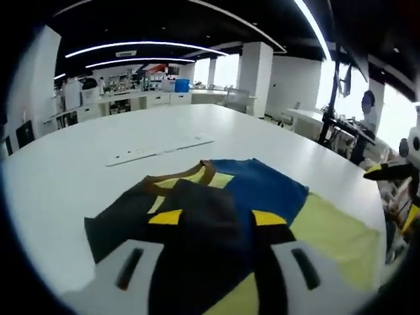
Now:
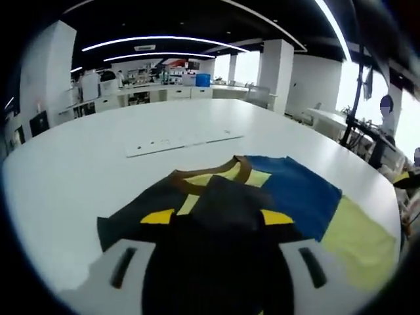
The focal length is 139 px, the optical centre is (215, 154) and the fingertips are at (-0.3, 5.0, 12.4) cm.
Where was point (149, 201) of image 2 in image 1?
[126, 203]
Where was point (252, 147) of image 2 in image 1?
[224, 151]
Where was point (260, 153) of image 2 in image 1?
[226, 157]
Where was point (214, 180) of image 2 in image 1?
[179, 183]
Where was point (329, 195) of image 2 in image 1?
[293, 193]
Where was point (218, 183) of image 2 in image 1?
[183, 186]
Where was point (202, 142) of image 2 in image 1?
[173, 149]
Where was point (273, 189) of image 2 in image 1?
[235, 190]
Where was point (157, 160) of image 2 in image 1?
[133, 167]
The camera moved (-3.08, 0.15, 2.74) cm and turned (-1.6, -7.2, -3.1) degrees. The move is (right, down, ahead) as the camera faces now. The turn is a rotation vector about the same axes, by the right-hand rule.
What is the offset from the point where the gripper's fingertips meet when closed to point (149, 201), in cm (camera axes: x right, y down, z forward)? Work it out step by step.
Same point in image 1: (126, 203)
Lens distortion: too large to triangulate
Depth by eye ≈ 15.5 cm
Right of the camera ≈ -8.4 cm
Down from the camera ≈ 5.9 cm
Offset = (right, down, depth) - fingertips = (-8.4, 5.9, 15.5) - (-0.3, 5.0, 12.4) = (-8.1, 0.9, 3.1) cm
Is that point where the fingertips would close? no
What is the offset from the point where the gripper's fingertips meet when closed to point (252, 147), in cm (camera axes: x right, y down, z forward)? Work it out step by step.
Same point in image 1: (224, 151)
Lens distortion: too large to triangulate
Depth by eye ≈ 32.1 cm
Right of the camera = (x - centre x) · depth / focal length = (252 - 215) · 32.1 / 139 = 8.5 cm
Down from the camera = (y - centre y) · depth / focal length = (147 - 154) · 32.1 / 139 = -1.6 cm
Offset = (right, down, depth) - fingertips = (8.5, -1.6, 32.1) - (-0.3, 5.0, 12.4) = (8.8, -6.6, 19.7) cm
Is that point where the fingertips would close? no
